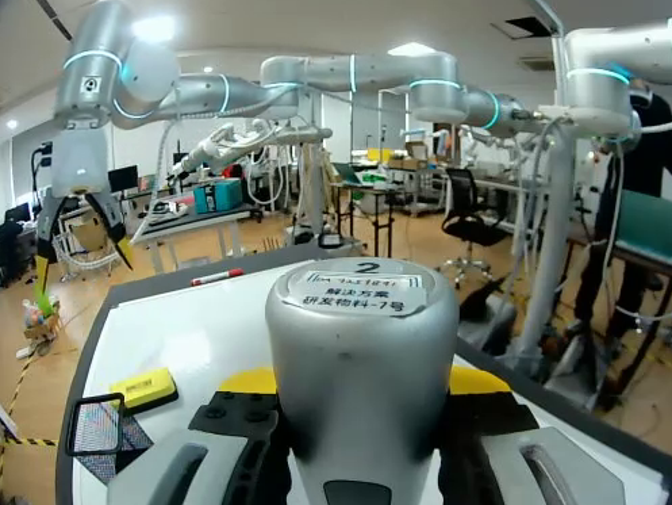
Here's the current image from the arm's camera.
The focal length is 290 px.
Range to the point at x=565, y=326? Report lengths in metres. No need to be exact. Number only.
1.38
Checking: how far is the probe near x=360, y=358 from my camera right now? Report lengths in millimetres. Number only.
59
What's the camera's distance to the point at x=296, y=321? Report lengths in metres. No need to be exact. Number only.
0.06
